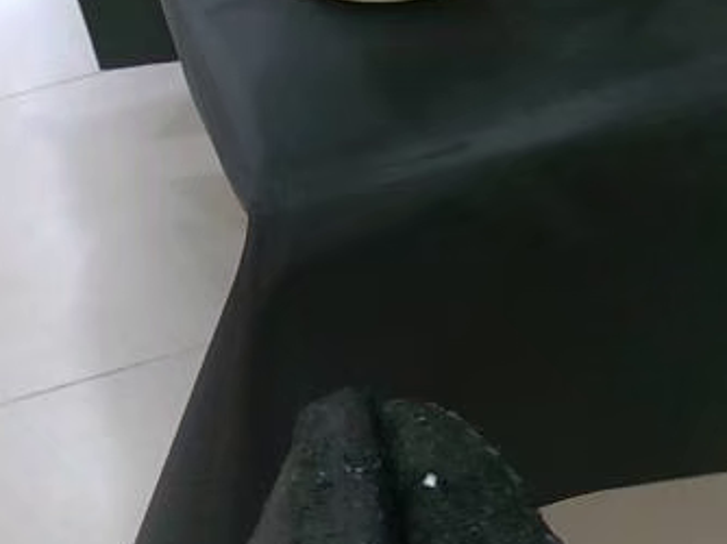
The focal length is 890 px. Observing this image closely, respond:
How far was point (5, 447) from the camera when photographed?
96.5 centimetres

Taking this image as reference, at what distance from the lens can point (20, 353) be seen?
3.436 ft

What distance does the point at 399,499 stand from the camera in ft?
0.24

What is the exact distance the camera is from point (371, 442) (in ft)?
0.26

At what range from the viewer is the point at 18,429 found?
3.214 feet

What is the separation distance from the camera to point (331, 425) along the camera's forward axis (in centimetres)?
8.3

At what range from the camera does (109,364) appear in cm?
103.9

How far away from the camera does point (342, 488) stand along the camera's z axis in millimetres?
72

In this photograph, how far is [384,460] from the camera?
78mm
